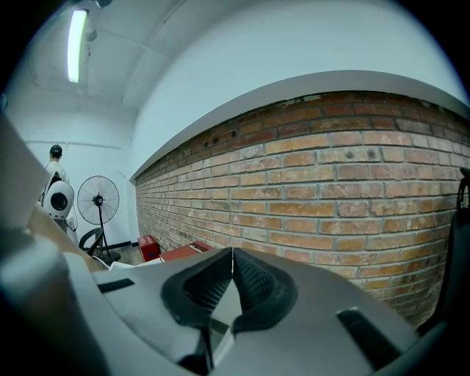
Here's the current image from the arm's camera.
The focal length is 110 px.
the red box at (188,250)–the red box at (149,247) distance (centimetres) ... 89
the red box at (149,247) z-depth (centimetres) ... 97
